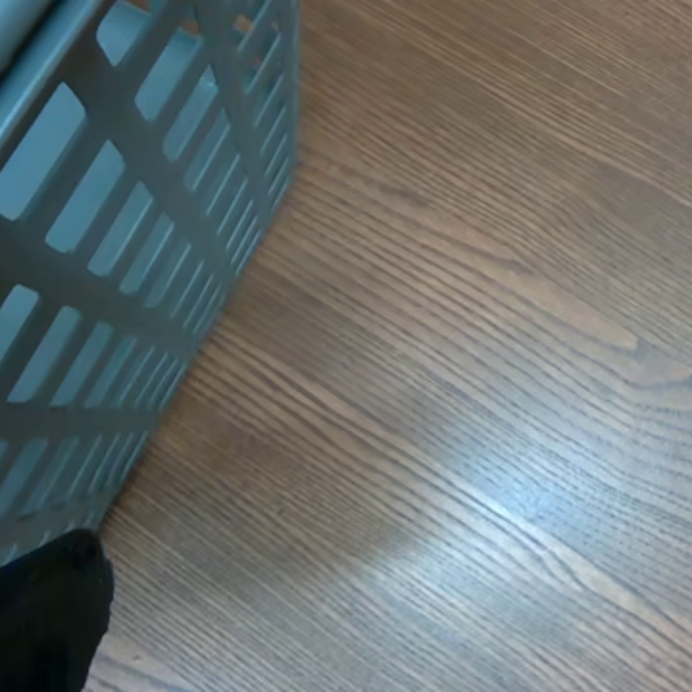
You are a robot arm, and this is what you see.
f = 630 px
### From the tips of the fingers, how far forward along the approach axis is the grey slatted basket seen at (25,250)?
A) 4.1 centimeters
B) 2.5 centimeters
A)

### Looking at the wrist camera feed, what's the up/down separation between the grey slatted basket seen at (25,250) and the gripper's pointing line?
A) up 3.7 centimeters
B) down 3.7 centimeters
A)

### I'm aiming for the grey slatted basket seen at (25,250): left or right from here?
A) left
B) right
A)

